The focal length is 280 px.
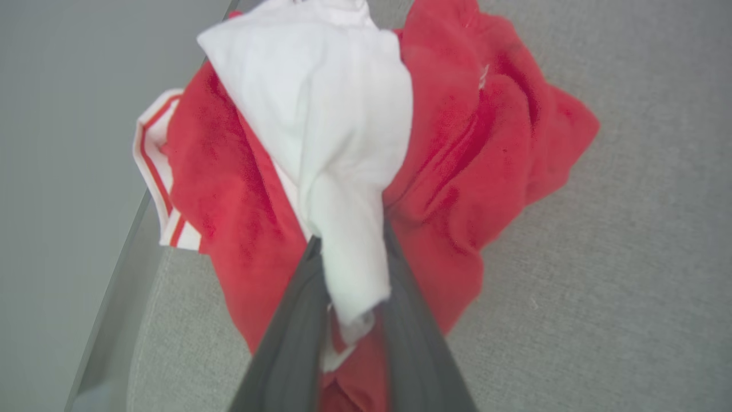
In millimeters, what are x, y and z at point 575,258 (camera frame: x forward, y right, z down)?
(151, 119, 36)

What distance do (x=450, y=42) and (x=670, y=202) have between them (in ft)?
0.52

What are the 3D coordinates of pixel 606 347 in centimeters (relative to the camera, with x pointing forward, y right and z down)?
(14.6, 13.6, 8.5)

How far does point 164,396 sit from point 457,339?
198mm

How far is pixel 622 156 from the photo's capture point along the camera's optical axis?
0.15 m

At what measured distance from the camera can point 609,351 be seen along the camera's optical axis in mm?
146

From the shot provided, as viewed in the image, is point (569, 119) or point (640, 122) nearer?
point (569, 119)

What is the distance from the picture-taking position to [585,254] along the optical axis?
0.15 meters

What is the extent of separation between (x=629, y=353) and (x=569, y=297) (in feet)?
0.15

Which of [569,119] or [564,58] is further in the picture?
[564,58]

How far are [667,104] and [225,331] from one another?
0.990 feet

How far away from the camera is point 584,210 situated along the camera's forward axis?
6.01 inches

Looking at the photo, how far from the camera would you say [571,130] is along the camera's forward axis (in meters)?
0.13

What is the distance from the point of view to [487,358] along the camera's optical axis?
0.501ft

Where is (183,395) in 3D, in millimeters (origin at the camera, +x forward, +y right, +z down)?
(177, -119, 133)

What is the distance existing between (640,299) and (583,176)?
2.98 inches

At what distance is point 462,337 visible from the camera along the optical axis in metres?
0.15

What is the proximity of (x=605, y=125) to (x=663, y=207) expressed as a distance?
57 mm

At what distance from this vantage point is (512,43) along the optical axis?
0.12m

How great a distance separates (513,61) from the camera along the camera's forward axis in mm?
122
